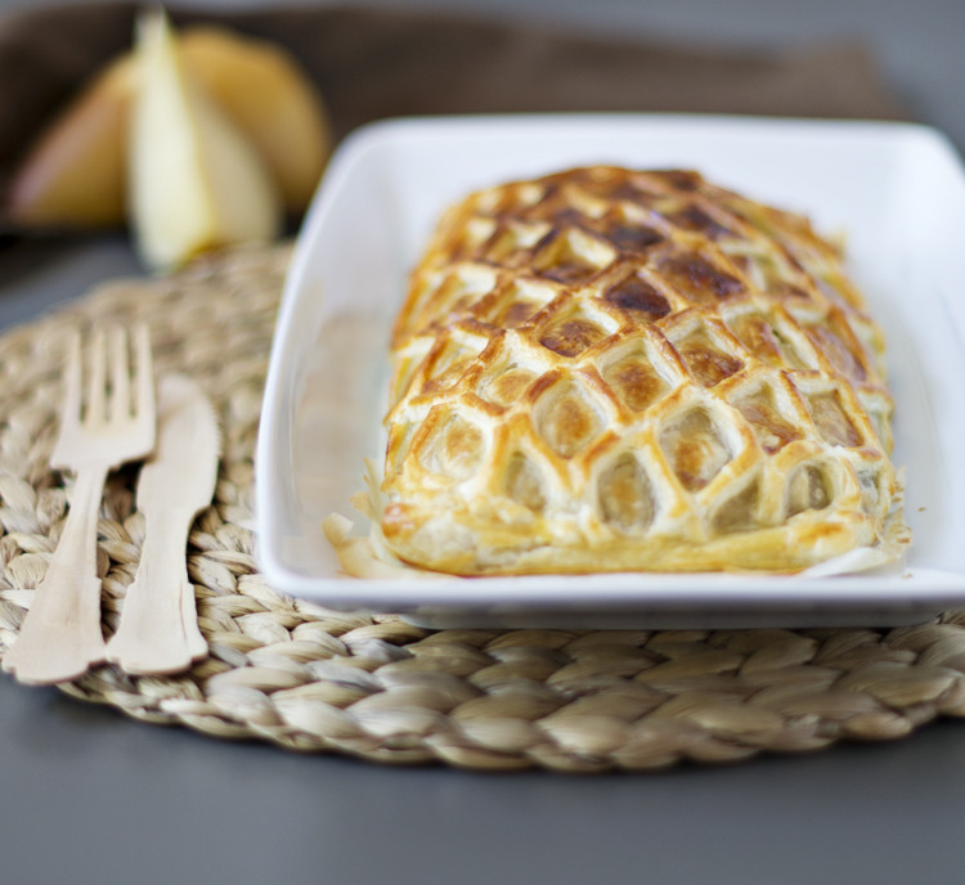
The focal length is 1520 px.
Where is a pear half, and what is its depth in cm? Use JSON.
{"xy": [189, 162], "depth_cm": 54.6}
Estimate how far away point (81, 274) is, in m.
0.580
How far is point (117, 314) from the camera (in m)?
0.504
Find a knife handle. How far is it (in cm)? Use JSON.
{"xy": [156, 602], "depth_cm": 36.6}
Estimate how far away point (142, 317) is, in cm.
50.0
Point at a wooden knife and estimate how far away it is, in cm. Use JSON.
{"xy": [166, 534], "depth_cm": 38.8}
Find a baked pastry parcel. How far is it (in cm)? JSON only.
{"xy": [632, 386], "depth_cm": 36.2}
